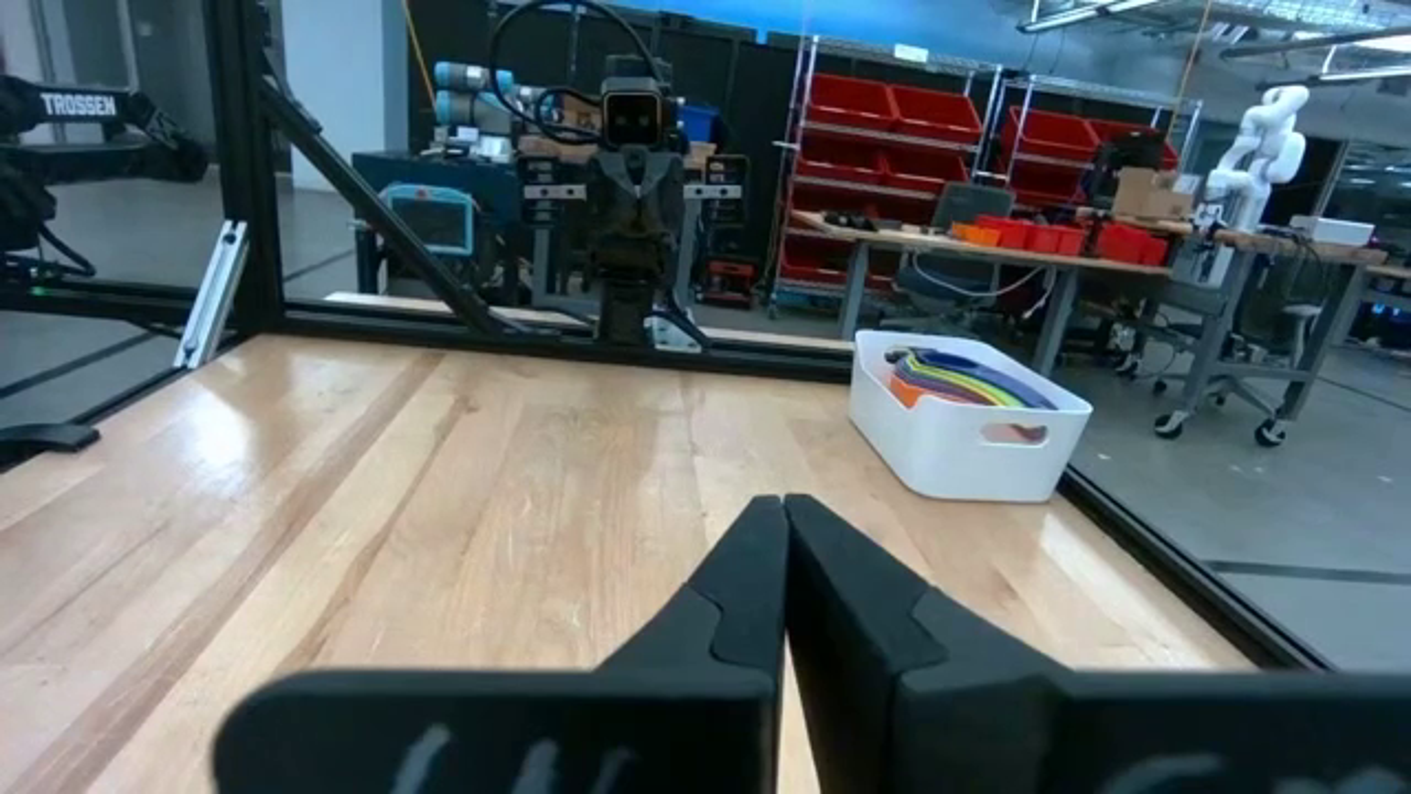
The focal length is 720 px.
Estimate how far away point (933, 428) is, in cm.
51.4
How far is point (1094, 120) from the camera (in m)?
4.124
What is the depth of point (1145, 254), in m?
3.257
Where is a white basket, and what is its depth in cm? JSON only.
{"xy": [929, 440], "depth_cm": 51.9}
